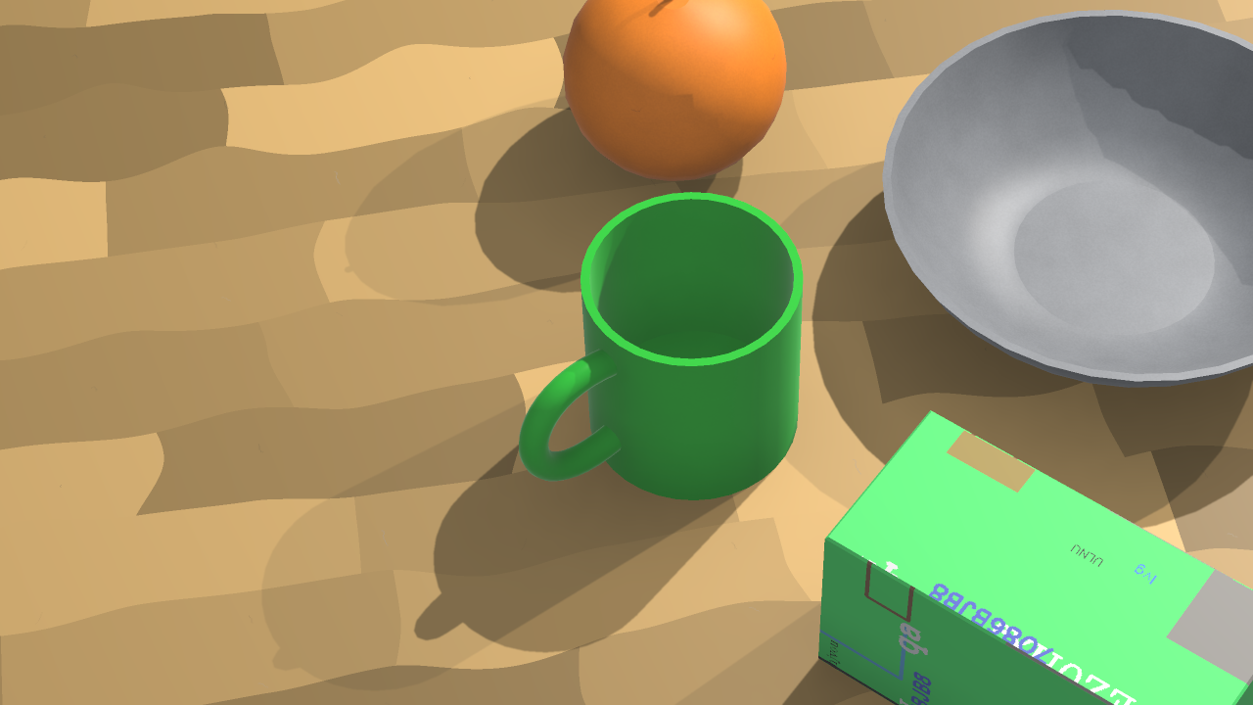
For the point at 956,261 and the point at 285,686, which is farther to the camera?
the point at 956,261

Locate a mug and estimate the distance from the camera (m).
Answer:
(681, 307), 0.965 m

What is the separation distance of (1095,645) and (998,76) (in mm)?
271

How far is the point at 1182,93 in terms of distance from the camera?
1013 mm

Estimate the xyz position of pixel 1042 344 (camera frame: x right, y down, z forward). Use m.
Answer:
(0.145, -0.003, 0.962)

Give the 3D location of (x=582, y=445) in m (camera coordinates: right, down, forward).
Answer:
(-0.015, 0.031, 0.924)

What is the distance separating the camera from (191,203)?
102.3cm

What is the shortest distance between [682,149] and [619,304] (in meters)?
0.07

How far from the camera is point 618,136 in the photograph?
38.68 inches

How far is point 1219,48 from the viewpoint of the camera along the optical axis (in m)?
1.00

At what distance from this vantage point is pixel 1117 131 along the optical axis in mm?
1019

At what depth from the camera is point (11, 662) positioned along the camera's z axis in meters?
0.91

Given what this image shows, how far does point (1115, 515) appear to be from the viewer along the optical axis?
2.763 ft

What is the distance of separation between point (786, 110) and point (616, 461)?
17.8 cm

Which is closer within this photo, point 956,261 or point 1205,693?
point 1205,693

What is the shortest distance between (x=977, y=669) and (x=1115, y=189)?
9.60 inches

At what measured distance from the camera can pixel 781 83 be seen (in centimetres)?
99.3

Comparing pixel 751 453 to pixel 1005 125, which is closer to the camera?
pixel 751 453
